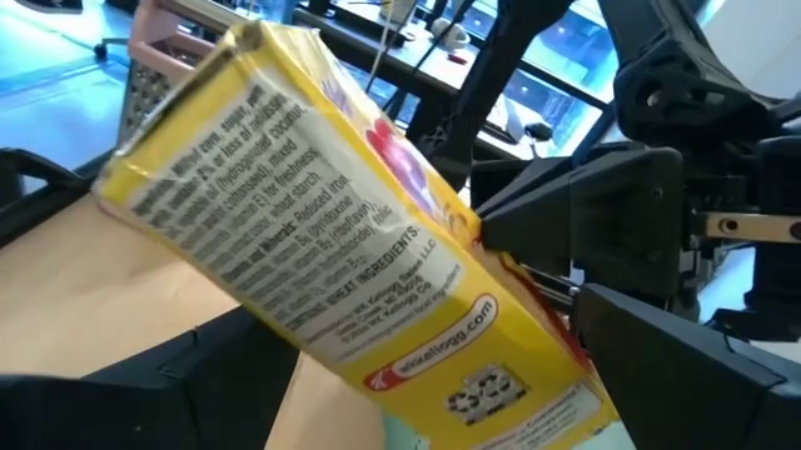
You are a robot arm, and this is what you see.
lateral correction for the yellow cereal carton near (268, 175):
3.3 centimeters to the left.
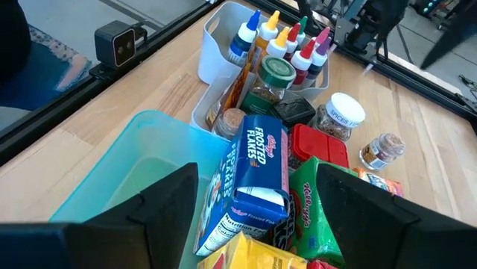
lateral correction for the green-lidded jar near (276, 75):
3.1 centimeters to the right.
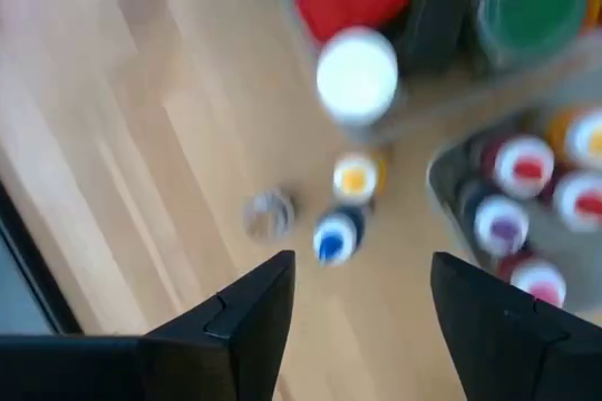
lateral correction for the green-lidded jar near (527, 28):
8.6 centimeters to the right.
